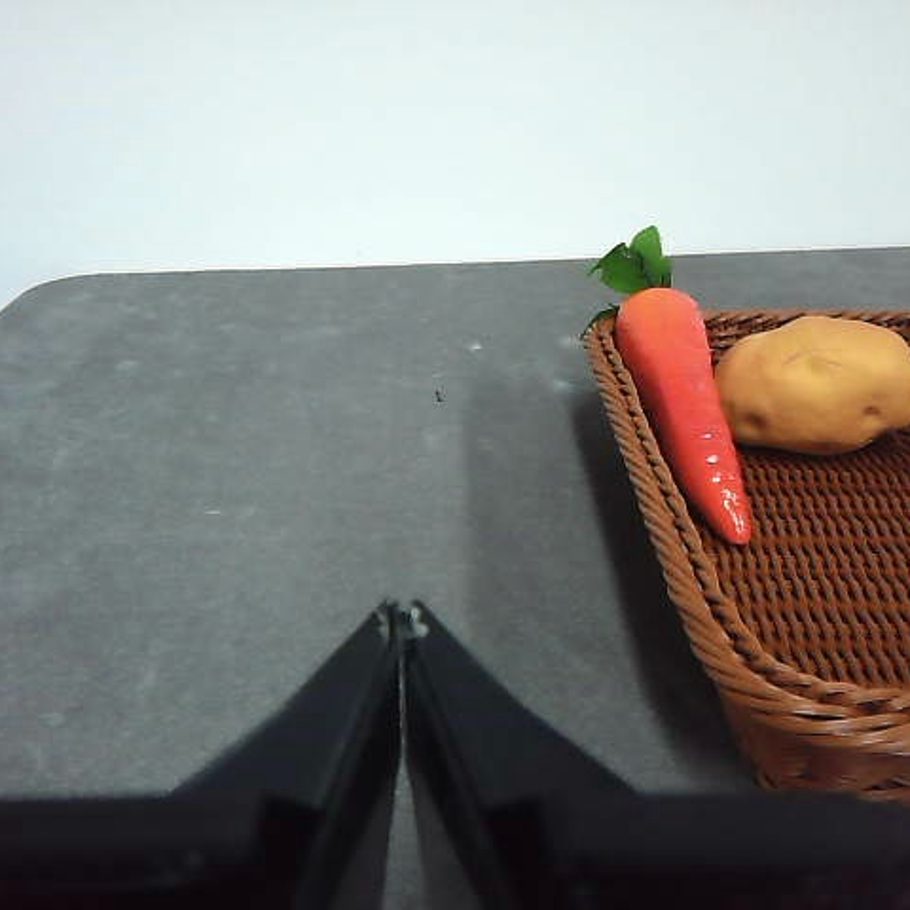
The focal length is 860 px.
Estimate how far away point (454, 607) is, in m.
0.345
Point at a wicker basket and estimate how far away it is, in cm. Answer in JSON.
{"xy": [838, 630], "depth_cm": 31.1}
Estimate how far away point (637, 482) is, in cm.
30.9
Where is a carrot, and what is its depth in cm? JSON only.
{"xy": [658, 327], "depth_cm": 42.2}
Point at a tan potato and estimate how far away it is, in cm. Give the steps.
Location: (818, 383)
Edges: (819, 317), (819, 454)
Size in the image = 454 − 317 = 137 px
True size ≈ 6.7 cm
Depth = focal length × true size / size in the image = 860 × 6.7 / 137 = 42.1 cm
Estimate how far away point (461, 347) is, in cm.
59.2
